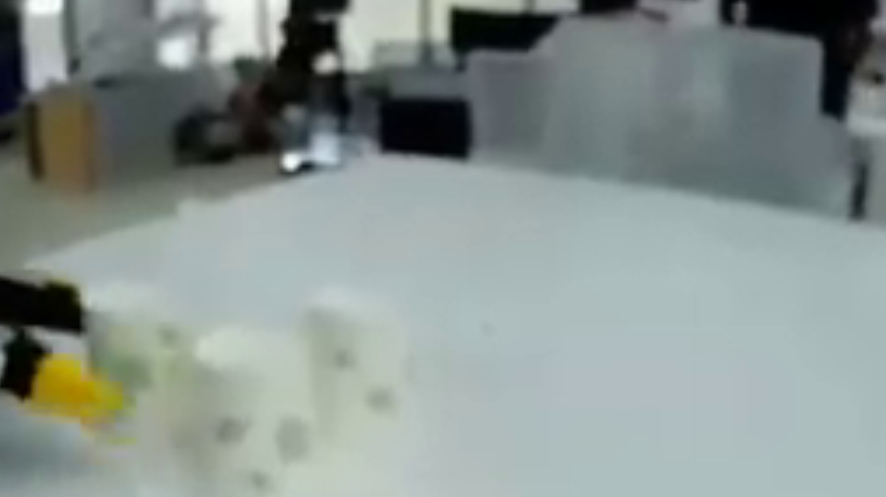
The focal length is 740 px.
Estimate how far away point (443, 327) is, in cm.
54.8
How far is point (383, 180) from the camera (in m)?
1.093
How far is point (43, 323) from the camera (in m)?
0.421
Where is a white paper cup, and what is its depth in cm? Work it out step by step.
Location: (355, 341)
Edges: (352, 296), (370, 438)
Size in pixels = √((370 - 352)² + (438 - 296)²) = 143 px
Actual size ≈ 7.0 cm
Depth = focal length · actual size / size in pixels = 740 · 7.0 / 143 = 36.2 cm
